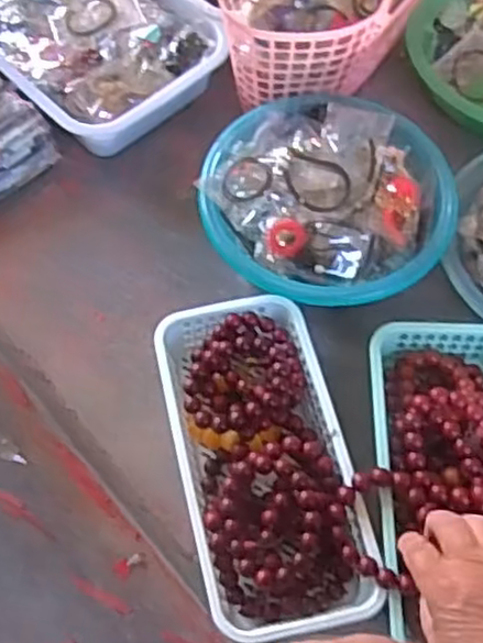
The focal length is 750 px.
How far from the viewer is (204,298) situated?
0.719m

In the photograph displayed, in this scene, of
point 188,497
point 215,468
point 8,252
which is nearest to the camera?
point 188,497

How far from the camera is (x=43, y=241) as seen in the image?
74.1 centimetres

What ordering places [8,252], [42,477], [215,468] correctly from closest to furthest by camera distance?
[215,468] < [8,252] < [42,477]

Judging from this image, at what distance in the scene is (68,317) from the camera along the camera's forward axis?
0.698 meters

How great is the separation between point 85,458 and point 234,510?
0.296 meters

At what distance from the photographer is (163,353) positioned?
63.3 cm

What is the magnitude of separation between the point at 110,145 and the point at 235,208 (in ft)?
0.541

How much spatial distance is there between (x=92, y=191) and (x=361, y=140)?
0.280 m

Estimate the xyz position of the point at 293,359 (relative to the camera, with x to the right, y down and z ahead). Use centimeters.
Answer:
(4.4, 3.3, 65.3)

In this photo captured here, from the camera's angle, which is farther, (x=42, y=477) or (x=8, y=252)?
(x=42, y=477)

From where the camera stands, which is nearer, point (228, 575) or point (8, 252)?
point (228, 575)

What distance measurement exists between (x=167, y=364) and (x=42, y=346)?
13.2 centimetres

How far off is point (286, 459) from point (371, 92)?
1.460ft

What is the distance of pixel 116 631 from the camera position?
29.87 inches

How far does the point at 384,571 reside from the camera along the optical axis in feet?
1.820

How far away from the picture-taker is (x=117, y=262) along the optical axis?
733 mm

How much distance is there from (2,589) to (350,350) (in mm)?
426

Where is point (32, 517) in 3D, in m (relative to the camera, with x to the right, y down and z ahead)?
(-0.222, 0.208, 0.793)

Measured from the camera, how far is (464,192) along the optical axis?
0.698 meters

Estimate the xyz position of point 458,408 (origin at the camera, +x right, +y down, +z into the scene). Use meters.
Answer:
(0.171, 0.068, 0.613)

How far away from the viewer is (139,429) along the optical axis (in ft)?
2.143

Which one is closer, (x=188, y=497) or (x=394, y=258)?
(x=188, y=497)
